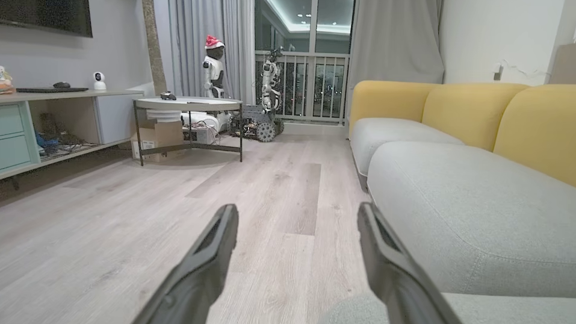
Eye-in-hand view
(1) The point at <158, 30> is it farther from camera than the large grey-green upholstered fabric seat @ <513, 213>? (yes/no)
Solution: yes
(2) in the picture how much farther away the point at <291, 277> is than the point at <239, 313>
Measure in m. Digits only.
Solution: 0.16
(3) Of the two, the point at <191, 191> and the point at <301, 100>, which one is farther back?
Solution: point at <301, 100>
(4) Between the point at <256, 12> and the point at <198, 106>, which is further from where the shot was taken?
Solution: point at <256, 12>
